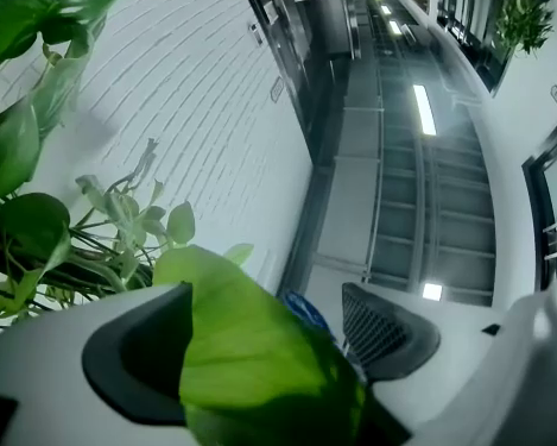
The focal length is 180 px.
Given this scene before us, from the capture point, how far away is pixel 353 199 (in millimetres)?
2028

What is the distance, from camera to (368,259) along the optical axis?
1.790 meters

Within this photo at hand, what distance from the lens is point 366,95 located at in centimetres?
236.4

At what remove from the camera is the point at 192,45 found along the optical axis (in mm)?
562

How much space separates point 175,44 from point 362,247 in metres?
2.192

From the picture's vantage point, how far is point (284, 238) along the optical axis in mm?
2075

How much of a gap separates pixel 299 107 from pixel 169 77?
151.1 cm

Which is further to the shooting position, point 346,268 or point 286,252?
point 286,252

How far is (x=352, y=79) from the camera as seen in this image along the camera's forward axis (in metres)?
2.542

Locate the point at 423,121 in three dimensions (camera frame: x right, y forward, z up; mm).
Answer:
(2192, 2013, 1429)

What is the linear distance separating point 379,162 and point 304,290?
5.870 feet

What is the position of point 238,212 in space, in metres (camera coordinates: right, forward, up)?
(-0.278, 1.216, 0.071)

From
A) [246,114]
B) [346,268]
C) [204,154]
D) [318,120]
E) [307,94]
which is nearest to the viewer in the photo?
[204,154]

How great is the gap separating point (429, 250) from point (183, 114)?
8.789 ft

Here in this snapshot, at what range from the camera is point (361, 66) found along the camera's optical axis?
2.568m

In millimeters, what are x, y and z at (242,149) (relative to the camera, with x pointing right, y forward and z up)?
(-235, 1102, 484)

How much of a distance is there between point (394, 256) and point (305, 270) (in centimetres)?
110.9

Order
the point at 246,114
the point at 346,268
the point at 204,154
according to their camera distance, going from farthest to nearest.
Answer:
the point at 346,268 → the point at 246,114 → the point at 204,154

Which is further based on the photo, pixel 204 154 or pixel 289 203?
pixel 289 203

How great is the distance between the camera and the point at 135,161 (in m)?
0.555

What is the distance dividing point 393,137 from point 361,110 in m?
0.678

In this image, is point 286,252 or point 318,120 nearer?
point 286,252

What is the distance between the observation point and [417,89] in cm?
213.3
